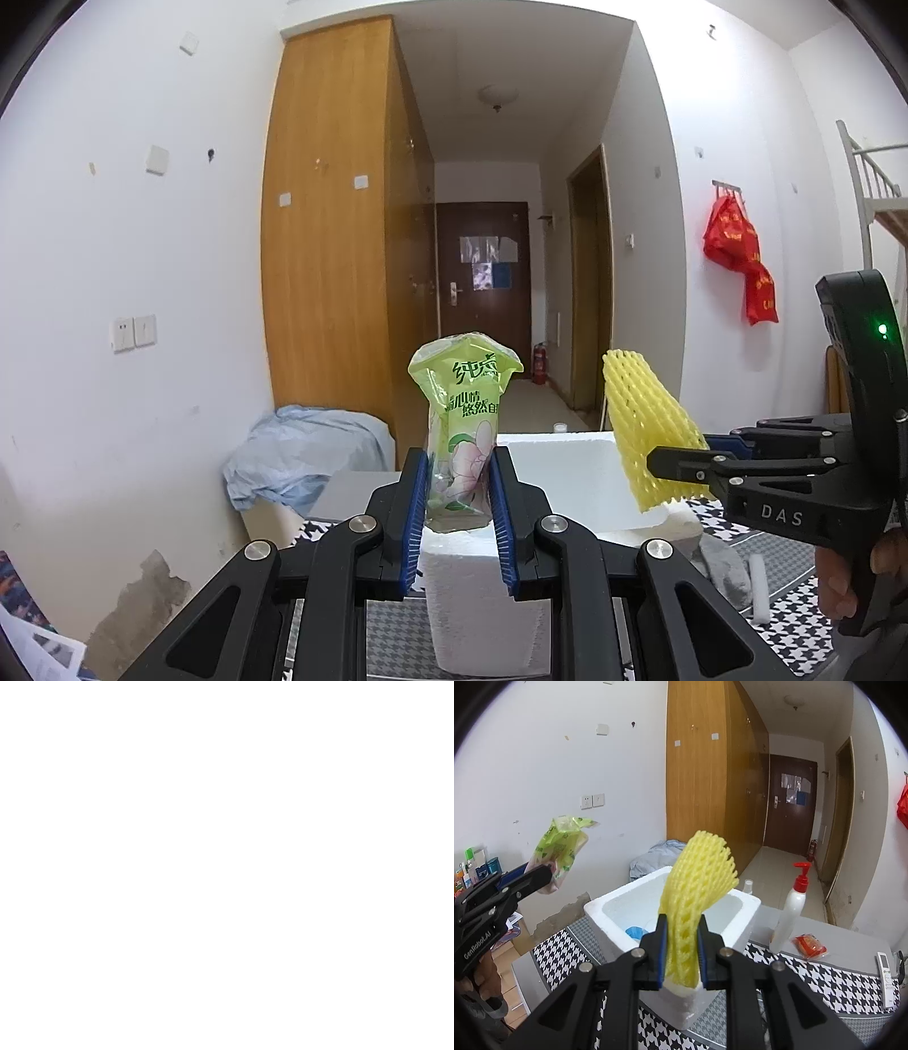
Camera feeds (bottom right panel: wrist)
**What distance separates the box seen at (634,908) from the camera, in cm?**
26 cm

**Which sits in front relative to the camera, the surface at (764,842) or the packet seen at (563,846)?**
the packet seen at (563,846)

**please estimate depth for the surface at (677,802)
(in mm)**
1471 mm

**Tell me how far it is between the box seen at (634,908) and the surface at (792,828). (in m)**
3.74 m

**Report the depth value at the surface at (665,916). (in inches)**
4 in

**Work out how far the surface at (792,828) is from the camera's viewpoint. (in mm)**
2967 mm

